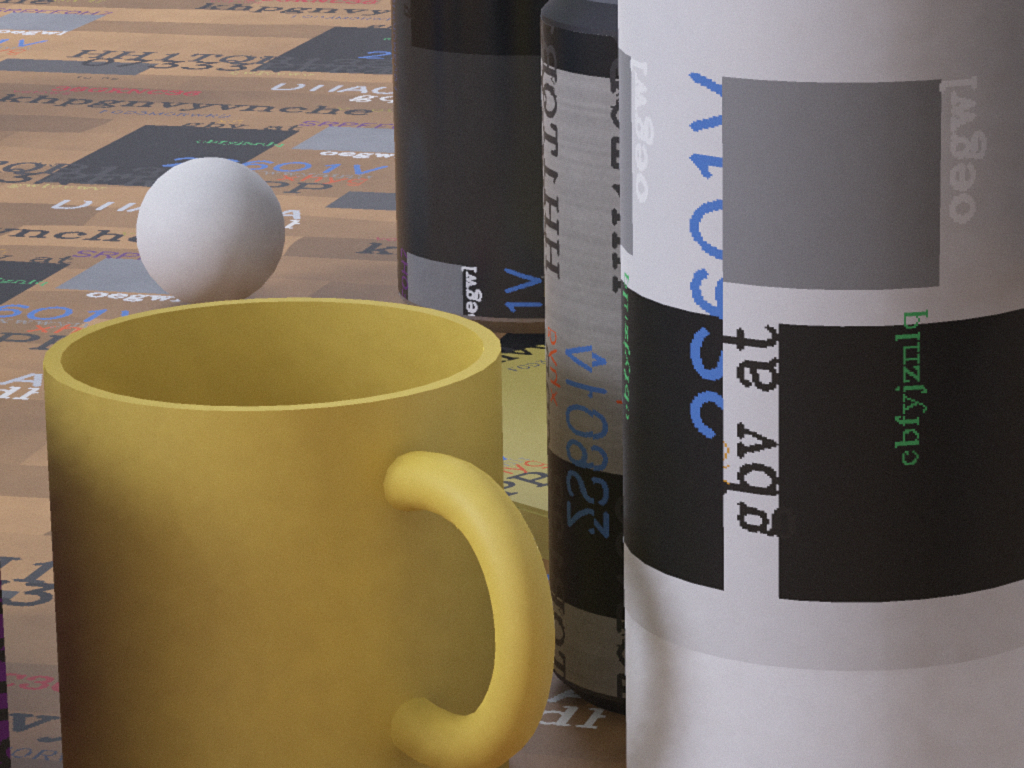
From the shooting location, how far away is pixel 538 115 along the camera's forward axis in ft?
3.284

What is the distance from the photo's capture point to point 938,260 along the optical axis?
0.619 m

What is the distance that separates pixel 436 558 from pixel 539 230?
345 mm

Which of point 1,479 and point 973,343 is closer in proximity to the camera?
point 973,343

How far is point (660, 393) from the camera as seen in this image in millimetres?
642

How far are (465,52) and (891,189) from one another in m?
0.397

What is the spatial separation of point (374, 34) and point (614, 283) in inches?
30.33

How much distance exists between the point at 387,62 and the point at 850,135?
0.808 meters

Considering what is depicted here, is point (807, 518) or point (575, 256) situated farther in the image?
point (575, 256)

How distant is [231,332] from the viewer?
72.7cm

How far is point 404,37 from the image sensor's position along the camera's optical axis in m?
1.017

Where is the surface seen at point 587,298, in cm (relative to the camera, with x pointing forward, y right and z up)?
(71.4, 1.4, 1.6)

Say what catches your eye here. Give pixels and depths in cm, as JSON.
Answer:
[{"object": "mug", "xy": [290, 541], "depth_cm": 65.8}]

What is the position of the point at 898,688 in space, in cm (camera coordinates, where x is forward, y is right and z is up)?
(63.6, 6.3, -4.9)

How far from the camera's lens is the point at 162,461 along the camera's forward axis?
0.658 metres

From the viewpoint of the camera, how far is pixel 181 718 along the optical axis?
0.669m

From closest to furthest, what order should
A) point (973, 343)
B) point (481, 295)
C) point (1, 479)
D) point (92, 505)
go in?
point (973, 343), point (92, 505), point (1, 479), point (481, 295)

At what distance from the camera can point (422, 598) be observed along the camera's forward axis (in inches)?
26.41
